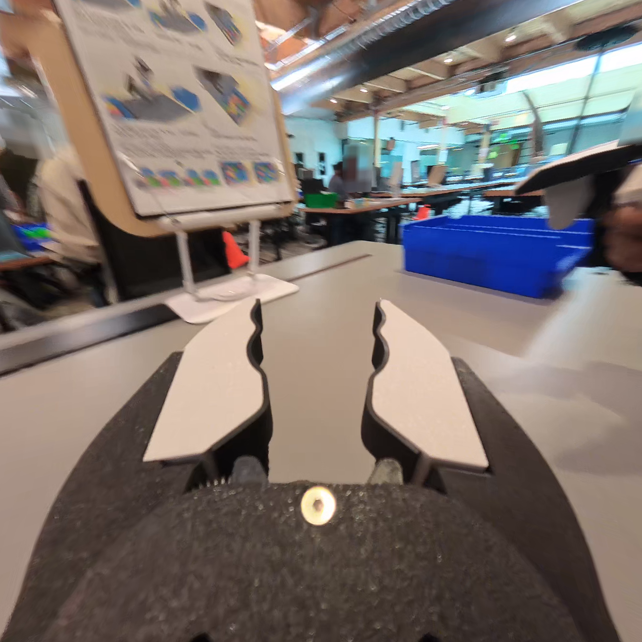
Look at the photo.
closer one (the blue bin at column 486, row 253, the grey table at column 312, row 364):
The grey table.
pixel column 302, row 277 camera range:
0.638 m.
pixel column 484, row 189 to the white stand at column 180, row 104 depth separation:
3.787 m.
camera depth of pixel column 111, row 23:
0.329 m.
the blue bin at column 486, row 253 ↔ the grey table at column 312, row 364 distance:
0.380 m.
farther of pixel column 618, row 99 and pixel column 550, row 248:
Pixel column 618, row 99.
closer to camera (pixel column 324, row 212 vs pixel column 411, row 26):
Pixel column 324, row 212.
